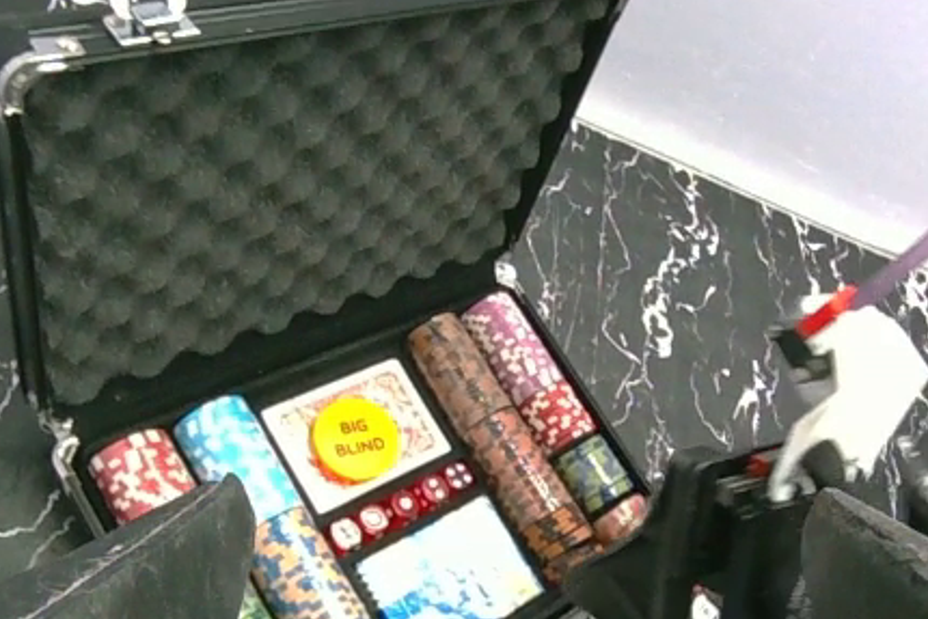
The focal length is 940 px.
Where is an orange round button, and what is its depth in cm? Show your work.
Pixel: (352, 430)
Endpoints: (311, 439), (400, 439)
Span in pixels = 400 - 311 = 89 px
Real span ≈ 4.9 cm
Depth = focal length · real span / span in pixels = 940 · 4.9 / 89 = 51.8 cm
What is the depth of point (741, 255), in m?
0.78
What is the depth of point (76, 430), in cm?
44.3
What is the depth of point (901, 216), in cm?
87.1
